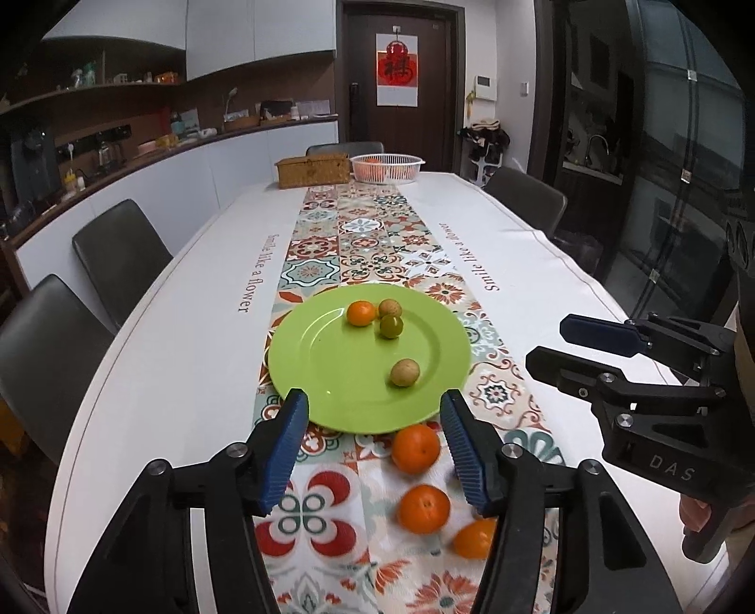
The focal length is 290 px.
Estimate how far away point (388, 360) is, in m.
0.310
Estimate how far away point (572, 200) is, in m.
1.663
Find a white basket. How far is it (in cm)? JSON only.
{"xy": [383, 169], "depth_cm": 86.4}
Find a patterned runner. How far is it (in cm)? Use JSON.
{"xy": [336, 550], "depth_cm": 16.6}
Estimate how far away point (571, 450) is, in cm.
21.5
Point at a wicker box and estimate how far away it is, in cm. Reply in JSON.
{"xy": [321, 169], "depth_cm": 88.0}
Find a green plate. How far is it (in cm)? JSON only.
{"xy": [342, 363], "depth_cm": 30.7}
